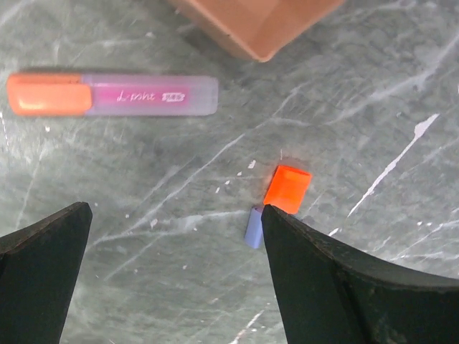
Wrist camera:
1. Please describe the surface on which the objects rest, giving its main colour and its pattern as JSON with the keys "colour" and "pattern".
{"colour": "grey", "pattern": "marble-like with pale veins"}
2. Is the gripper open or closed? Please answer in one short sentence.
The gripper is open.
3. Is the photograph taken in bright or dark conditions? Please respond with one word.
Bright
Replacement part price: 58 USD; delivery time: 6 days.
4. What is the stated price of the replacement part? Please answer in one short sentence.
The replacement part is priced at 58 USD.
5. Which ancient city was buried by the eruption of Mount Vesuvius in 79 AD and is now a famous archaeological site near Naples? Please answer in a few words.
The city of Pompeii
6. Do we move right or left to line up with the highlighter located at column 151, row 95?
left
